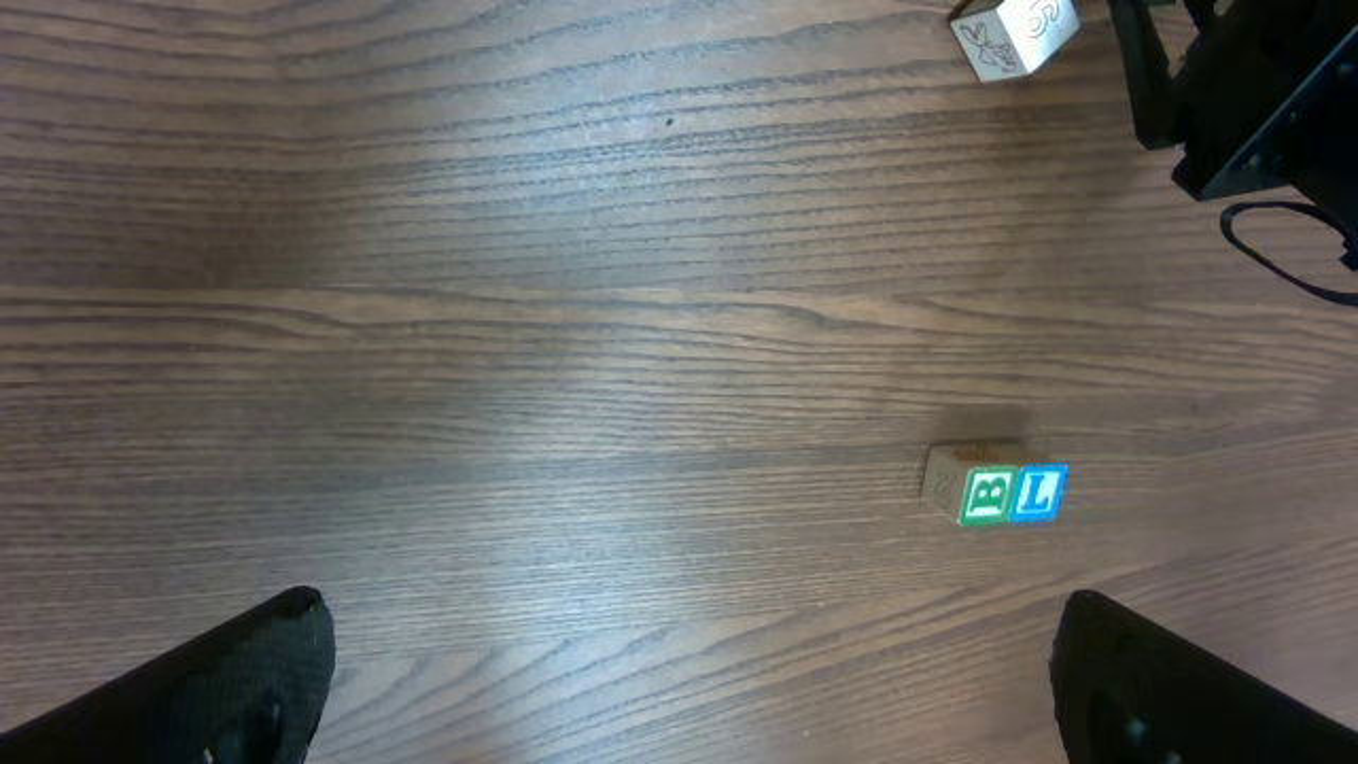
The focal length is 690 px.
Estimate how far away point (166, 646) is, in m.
0.265
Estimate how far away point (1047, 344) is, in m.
0.354
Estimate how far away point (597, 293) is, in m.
0.277
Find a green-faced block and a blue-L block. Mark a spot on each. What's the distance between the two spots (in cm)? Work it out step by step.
Green-faced block: at (991, 480), depth ≈ 32.6 cm
Blue-L block: at (1040, 495), depth ≈ 33.5 cm
Offset across the image ≈ 3.0 cm
Depth offset = 33.5 − 32.6 = 0.9 cm
Distance = √(offset across the image² + depth offset²) = √(3.0² + 0.9²) = 3.1 cm
